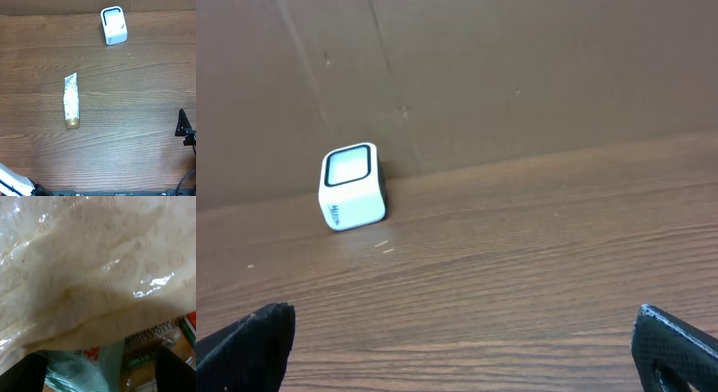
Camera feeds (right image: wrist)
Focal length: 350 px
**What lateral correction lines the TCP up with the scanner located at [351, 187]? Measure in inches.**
Left 6.2 in

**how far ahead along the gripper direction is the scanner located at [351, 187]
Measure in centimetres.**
About 38.8 cm

